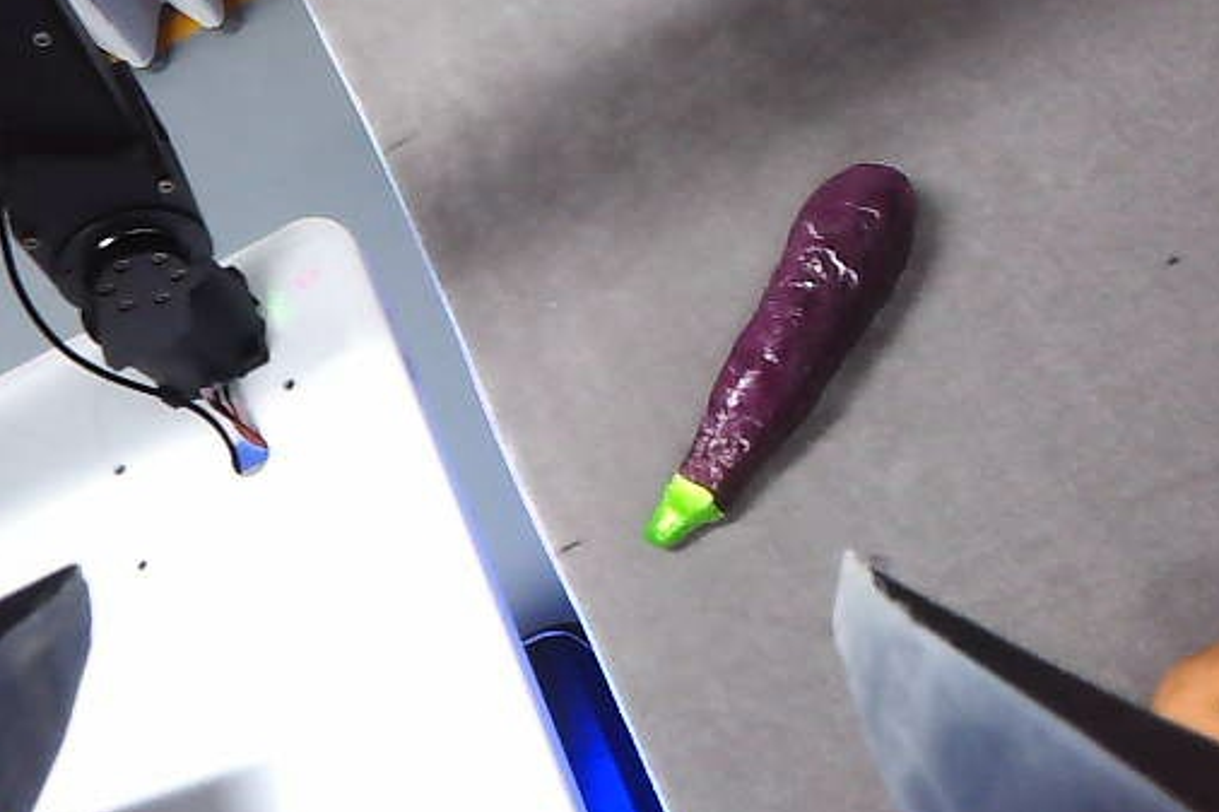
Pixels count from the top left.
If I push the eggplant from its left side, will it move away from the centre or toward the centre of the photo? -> away from the centre
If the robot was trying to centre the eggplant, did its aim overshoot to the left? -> yes
